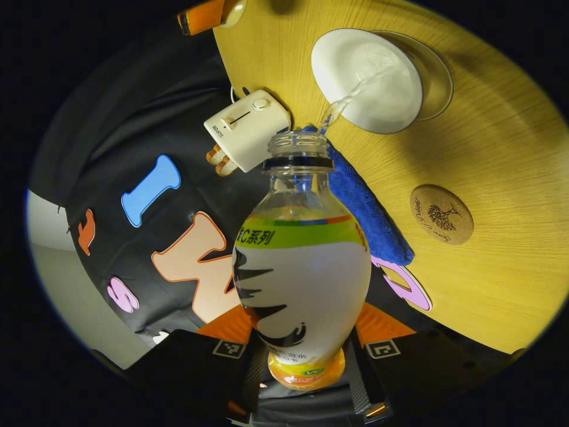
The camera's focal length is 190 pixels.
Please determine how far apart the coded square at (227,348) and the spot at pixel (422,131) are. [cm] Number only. 22.8
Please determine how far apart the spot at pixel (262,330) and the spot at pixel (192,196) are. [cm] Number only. 57.7
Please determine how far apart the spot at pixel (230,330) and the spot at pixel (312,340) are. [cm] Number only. 4.3
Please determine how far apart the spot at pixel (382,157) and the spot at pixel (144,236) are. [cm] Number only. 72.3
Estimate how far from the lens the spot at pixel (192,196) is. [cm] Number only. 56.1
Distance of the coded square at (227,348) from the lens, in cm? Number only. 6.1
